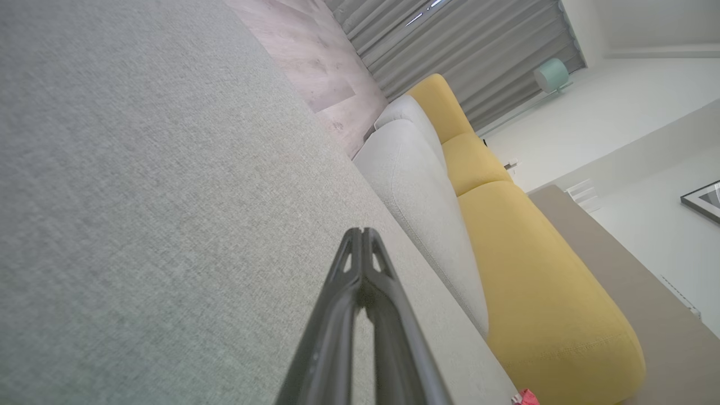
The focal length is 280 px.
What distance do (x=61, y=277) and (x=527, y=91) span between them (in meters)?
4.008

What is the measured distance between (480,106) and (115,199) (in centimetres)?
381.9

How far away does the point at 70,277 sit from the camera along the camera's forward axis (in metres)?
0.097

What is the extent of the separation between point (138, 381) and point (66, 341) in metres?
0.028

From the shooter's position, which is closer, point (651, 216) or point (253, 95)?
point (253, 95)

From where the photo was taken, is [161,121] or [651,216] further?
[651,216]

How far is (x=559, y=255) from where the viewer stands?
3.087ft

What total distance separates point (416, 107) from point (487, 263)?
1.542m

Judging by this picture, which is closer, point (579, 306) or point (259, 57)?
point (259, 57)

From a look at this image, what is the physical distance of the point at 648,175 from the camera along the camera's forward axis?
162.1cm

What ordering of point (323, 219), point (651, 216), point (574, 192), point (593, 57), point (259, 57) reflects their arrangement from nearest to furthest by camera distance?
point (323, 219), point (259, 57), point (651, 216), point (574, 192), point (593, 57)

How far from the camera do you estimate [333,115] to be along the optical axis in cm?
154.0

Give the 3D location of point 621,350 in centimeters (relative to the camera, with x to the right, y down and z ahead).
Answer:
(66.4, 34.4, 65.8)

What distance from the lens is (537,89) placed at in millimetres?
3150

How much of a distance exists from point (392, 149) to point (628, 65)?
2.987m

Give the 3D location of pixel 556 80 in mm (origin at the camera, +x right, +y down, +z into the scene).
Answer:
(1917, -1312, 2602)

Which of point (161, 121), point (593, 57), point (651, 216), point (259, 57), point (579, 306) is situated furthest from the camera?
point (593, 57)

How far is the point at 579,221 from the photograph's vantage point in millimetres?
1378

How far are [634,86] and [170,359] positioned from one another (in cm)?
313.0

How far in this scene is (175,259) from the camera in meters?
0.130

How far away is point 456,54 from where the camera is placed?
10.225 feet

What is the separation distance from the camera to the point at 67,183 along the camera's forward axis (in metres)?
0.108

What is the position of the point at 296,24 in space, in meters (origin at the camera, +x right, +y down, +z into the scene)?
(-0.417, -1.256, 1.783)
